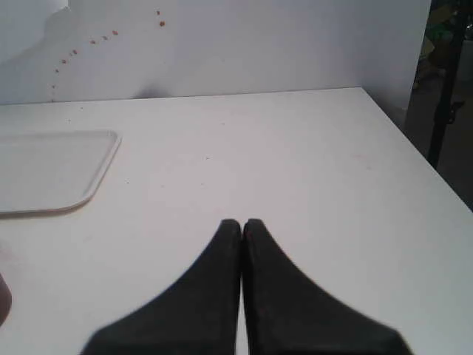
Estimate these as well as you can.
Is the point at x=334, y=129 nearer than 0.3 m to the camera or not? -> No
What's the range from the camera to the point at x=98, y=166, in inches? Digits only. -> 19.8
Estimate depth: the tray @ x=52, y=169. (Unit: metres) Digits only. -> 0.500
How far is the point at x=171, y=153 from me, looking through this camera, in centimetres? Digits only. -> 52.9
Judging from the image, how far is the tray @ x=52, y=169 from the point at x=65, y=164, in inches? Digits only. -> 0.7
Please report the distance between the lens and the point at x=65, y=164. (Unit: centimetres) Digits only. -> 51.0
